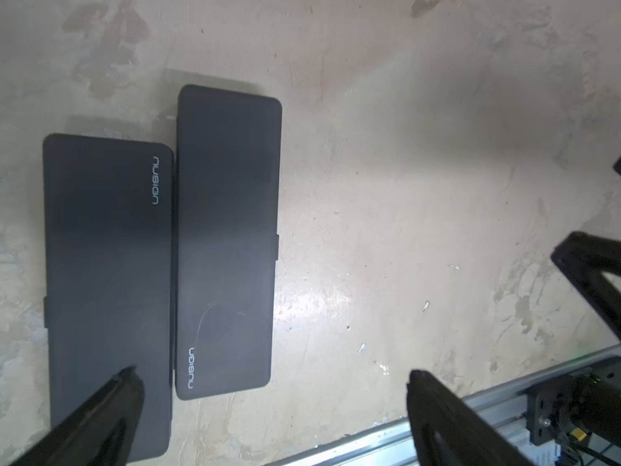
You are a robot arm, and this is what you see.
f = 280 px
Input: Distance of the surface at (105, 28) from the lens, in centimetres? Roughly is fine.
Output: 16
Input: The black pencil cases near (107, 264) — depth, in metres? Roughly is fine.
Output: 0.15
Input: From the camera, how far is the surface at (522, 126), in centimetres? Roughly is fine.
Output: 33
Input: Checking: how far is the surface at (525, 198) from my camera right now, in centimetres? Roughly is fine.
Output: 35
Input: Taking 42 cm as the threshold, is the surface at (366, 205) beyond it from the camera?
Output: No.
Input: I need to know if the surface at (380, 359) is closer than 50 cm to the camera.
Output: Yes.
